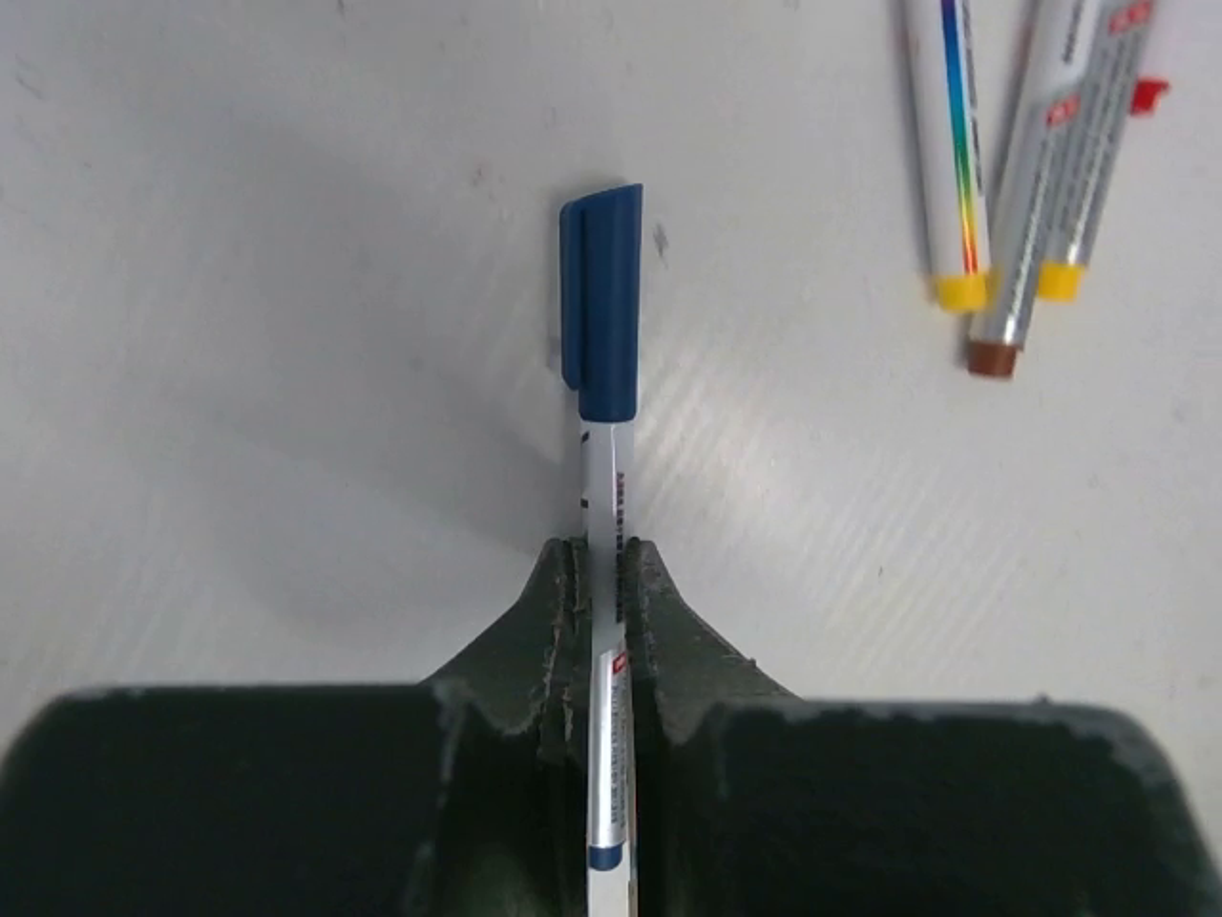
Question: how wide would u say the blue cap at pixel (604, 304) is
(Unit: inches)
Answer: 0.5 in.

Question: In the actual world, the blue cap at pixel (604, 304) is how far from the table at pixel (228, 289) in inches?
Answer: 2.5 in.

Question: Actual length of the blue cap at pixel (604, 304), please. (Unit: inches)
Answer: 1.6 in.

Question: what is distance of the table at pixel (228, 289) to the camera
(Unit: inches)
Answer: 5.0 in.

